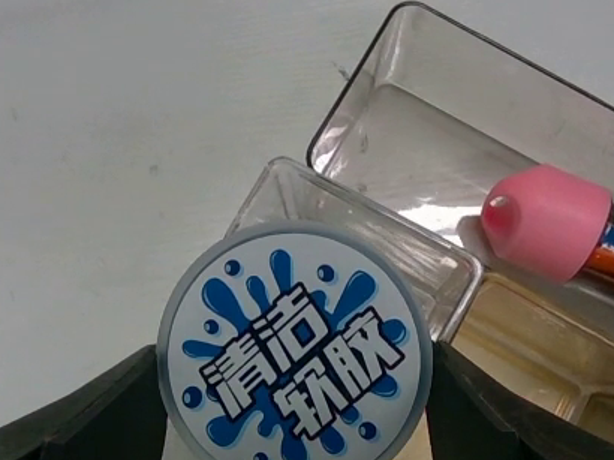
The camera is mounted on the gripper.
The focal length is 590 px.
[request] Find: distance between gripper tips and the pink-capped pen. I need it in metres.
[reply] 0.124m.
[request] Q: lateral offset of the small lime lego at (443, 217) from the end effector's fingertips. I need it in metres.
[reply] Not visible.
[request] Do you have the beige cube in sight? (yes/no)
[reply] No.
